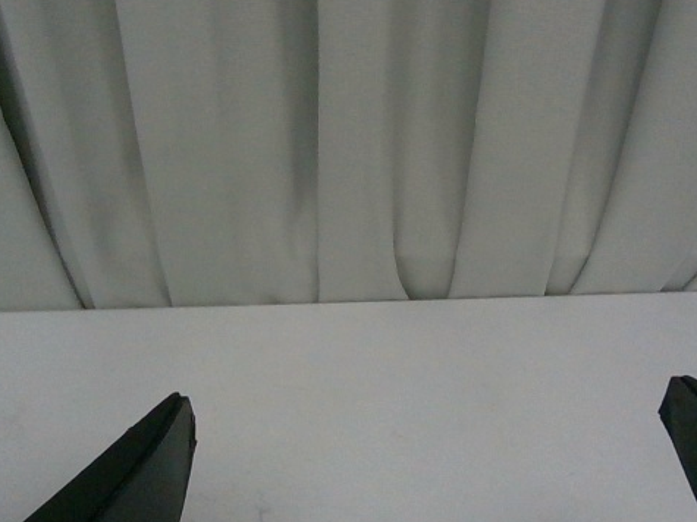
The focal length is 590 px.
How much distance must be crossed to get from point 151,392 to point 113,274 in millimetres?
139

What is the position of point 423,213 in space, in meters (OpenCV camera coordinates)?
(0.067, -0.043, 0.525)

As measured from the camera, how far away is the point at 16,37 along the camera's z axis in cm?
43.0

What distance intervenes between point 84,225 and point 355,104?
268 millimetres

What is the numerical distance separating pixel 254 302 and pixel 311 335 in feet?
0.245

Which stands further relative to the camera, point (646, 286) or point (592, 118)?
point (646, 286)

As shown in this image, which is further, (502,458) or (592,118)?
(592,118)

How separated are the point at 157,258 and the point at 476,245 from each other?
0.298 m

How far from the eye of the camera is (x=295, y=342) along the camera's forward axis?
0.534 metres

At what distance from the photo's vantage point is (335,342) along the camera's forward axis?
21.03 inches

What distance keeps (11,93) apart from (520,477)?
1.604 feet

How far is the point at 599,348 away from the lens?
522 mm

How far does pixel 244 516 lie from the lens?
0.375 meters

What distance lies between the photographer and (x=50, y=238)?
21.30 inches

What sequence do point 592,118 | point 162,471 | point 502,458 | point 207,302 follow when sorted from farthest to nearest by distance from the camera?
point 207,302 > point 592,118 > point 502,458 > point 162,471

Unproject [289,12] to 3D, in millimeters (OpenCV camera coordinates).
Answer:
(-43, -181, 426)

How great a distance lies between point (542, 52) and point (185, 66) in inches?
10.34

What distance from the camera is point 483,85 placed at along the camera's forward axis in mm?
439

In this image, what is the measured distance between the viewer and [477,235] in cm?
52.7

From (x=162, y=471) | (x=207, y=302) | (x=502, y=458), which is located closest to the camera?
(x=162, y=471)

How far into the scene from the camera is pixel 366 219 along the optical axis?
0.513 meters

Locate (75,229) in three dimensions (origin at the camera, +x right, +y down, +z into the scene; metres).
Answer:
(-0.243, -0.028, 0.522)

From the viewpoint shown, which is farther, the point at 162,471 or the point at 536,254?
the point at 536,254
